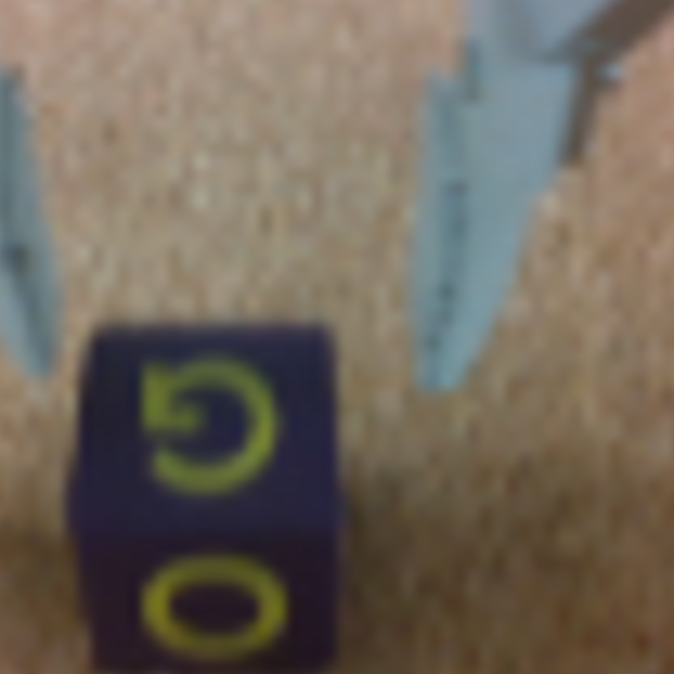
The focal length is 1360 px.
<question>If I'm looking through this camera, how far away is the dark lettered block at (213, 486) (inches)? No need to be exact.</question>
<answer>approx. 7 in</answer>
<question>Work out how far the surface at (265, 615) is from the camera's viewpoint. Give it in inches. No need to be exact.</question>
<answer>approx. 7 in</answer>
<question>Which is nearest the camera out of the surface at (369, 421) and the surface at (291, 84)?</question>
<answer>the surface at (369, 421)</answer>
